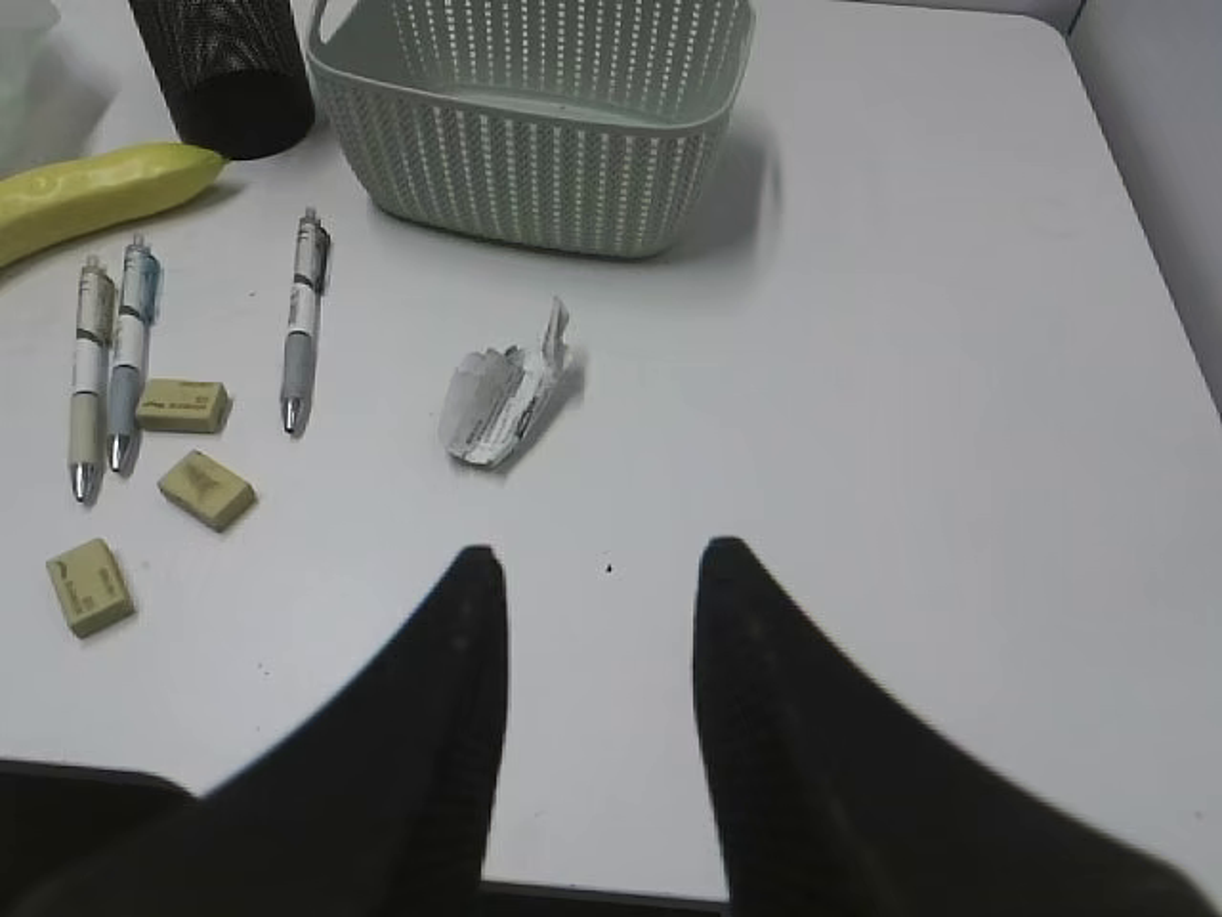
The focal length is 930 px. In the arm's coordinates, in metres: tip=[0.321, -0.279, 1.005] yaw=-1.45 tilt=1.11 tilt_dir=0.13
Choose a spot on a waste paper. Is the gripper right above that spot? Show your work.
Waste paper: pixel (501, 400)
Where the gripper would land: below the picture
Offset right in the picture ≈ -0.041 m
Offset up in the picture ≈ 0.207 m
Picture right, in the arm's axes = (cos(yaw), sin(yaw)) = (cos(-1.45), sin(-1.45)) = (0.121, -0.993)
Picture up, in the arm's axes = (-sin(yaw), cos(yaw)) = (0.993, 0.121)
Move = offset right × picture right + offset up × picture up = -0.041 × (0.121, -0.993) + 0.207 × (0.993, 0.121) = (0.201, 0.066) m
New position = tip + move = (0.321, -0.279) + (0.201, 0.066) = (0.522, -0.213) m
Length of the move = √(0.201² + 0.066²) = 0.212 m
Lined up (within 0.02 m)? 0.212 ≥ 0.02, so no
